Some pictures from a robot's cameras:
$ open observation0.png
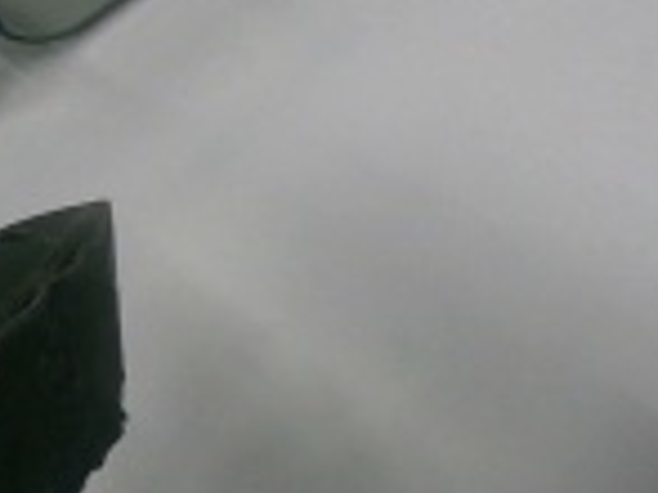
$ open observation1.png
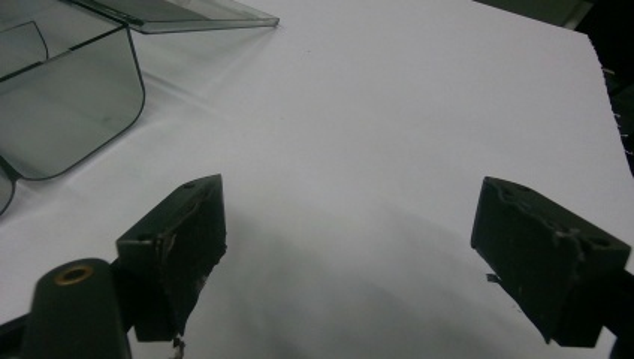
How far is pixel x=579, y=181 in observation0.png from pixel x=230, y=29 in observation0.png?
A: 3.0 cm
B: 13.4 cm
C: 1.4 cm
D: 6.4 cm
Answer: D
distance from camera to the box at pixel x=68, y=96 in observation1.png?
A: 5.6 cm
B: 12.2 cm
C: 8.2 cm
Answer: B
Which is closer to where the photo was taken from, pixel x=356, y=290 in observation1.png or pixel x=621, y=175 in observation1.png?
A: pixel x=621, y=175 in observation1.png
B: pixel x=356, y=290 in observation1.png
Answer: B
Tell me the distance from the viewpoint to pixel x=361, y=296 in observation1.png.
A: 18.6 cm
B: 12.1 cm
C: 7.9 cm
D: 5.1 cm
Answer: B
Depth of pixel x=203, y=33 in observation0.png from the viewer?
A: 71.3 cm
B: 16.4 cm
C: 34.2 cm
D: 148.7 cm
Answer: B
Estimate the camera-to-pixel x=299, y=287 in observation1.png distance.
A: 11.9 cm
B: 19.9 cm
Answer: A
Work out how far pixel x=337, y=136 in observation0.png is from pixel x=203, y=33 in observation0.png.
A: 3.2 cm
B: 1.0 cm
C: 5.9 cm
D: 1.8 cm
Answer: A
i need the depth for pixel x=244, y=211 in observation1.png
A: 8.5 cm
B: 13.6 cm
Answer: B
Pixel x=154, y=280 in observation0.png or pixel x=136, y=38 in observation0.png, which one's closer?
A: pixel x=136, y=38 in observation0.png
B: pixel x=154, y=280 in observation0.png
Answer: B
